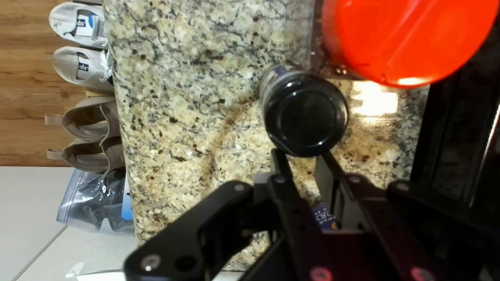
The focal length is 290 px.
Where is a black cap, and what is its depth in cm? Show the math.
Pixel: (306, 115)
Edges: (269, 135), (344, 99)
Apparent size = √((344 − 269)² + (135 − 99)²) = 83 px
True size ≈ 4.3 cm
Distance from the camera = focal length × true size ÷ apparent size = 290 × 4.3 ÷ 83 = 15.0 cm
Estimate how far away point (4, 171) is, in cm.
113.2
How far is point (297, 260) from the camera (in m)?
0.073
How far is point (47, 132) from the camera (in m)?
1.130
